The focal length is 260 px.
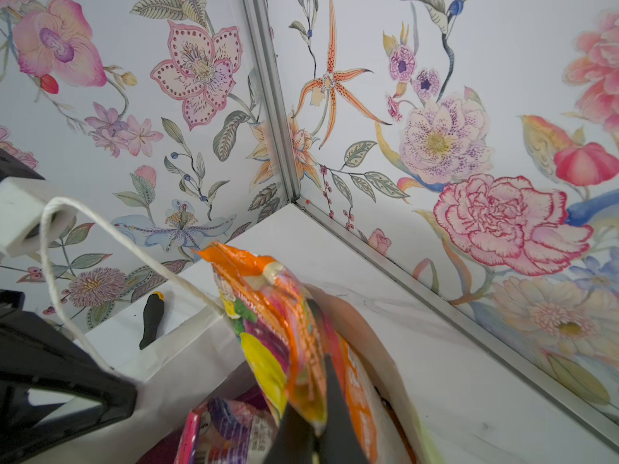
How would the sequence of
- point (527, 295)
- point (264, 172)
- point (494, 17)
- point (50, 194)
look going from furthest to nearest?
point (264, 172) → point (527, 295) → point (494, 17) → point (50, 194)

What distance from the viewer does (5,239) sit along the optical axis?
12.0 centimetres

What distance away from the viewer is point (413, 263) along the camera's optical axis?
0.470 m

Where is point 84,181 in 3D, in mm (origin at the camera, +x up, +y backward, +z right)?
(77, -424, -366)

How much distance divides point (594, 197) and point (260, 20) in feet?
1.694

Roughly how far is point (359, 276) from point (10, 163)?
43.8cm

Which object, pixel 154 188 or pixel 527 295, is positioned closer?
pixel 527 295

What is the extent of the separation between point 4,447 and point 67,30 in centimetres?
43.4

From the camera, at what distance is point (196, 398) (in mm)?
188

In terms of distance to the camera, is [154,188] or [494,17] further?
[154,188]

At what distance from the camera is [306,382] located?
0.258 feet

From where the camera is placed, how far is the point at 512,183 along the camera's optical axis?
11.19 inches

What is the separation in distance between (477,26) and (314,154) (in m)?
0.349

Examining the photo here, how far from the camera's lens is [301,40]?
0.414 meters

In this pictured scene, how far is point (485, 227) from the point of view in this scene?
334 mm

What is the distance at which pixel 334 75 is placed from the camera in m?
0.399

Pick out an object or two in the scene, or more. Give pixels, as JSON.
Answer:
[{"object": "purple packet", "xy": [228, 431]}, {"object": "white rope handle", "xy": [46, 258]}]

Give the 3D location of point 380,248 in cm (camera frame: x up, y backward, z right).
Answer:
(-3.0, -52.5, 14.4)
